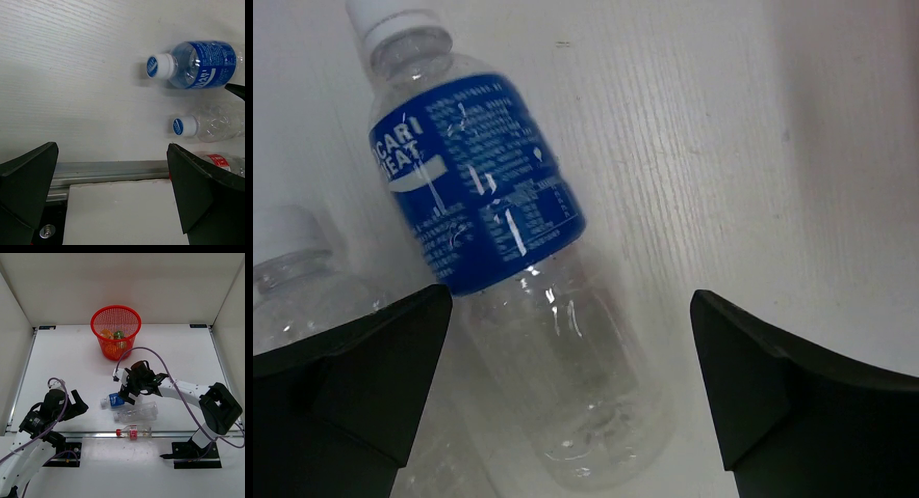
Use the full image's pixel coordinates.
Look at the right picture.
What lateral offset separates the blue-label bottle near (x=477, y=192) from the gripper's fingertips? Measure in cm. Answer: left 3 cm
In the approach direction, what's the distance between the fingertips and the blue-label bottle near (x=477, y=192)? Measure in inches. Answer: approximately 1 in
